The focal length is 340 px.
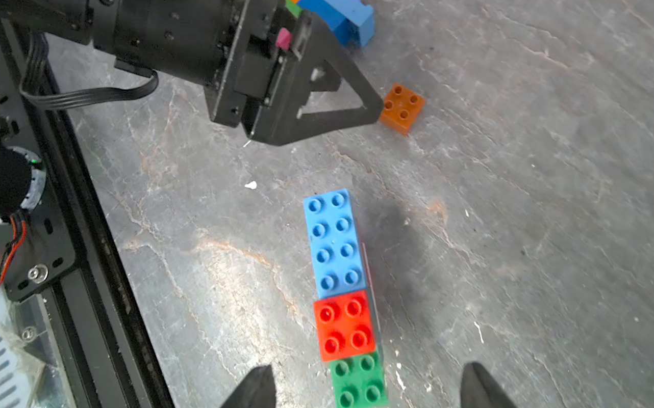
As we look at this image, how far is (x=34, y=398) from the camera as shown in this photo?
330mm

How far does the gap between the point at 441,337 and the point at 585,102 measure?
236 mm

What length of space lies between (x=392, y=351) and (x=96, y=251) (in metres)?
0.284

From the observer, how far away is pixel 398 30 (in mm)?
332

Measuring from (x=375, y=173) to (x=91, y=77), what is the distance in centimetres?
32.0

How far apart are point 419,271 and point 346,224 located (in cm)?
9.9

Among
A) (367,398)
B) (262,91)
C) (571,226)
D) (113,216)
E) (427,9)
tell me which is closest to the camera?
(262,91)

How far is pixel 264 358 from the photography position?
0.303 metres

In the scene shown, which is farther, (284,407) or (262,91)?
(284,407)

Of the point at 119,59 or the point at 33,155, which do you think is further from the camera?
the point at 33,155

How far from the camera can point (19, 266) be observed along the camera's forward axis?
348 millimetres

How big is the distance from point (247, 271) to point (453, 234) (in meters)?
0.184

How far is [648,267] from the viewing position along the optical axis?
9.95 inches

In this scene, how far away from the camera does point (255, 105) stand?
185mm

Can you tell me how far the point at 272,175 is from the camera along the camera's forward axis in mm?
331

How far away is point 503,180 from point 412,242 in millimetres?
96

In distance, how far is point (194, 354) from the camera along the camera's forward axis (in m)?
0.315

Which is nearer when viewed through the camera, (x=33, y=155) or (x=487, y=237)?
(x=487, y=237)

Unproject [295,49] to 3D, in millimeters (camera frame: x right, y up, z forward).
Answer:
(-15, 73, 174)

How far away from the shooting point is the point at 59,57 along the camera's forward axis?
0.405 metres

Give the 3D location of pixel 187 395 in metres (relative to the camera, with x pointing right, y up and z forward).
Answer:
(-0.114, -0.149, 0.310)

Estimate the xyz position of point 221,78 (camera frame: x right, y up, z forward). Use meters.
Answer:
(-0.055, 0.063, 0.189)

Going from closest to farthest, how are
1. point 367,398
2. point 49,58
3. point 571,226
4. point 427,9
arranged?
1. point 367,398
2. point 571,226
3. point 427,9
4. point 49,58
